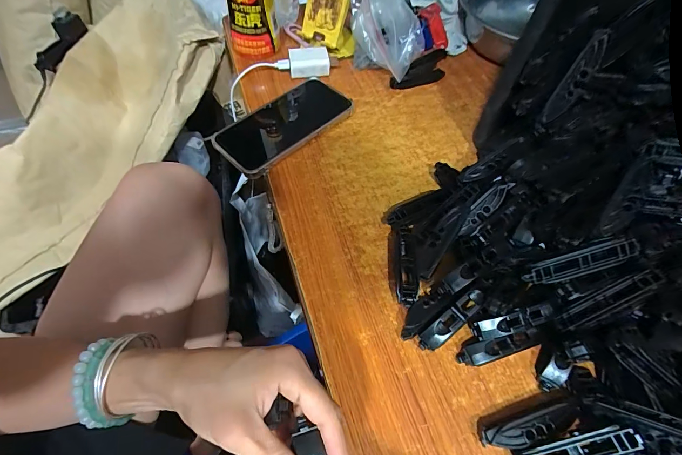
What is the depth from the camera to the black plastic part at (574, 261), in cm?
25.6
